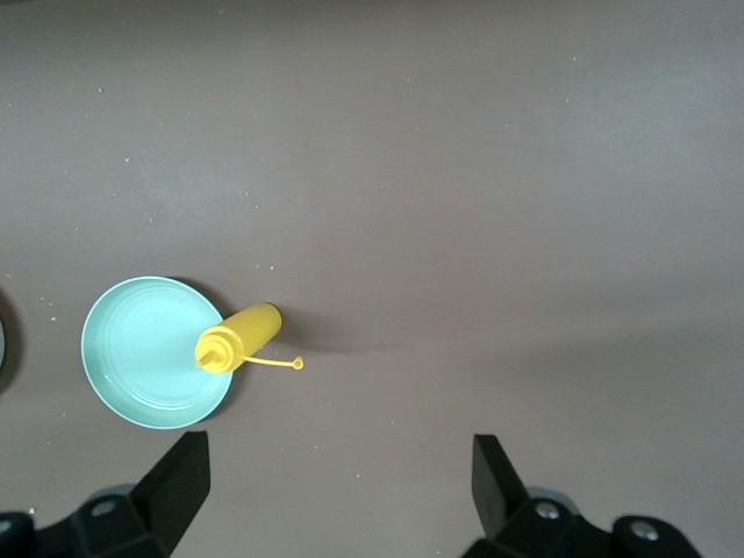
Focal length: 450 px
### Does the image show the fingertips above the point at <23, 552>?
Yes

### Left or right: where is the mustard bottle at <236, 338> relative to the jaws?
Left

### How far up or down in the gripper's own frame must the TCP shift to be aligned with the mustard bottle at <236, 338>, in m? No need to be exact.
Down by 0.03 m

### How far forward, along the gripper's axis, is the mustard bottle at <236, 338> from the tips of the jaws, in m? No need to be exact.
0.27 m

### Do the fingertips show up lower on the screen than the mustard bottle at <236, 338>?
Yes

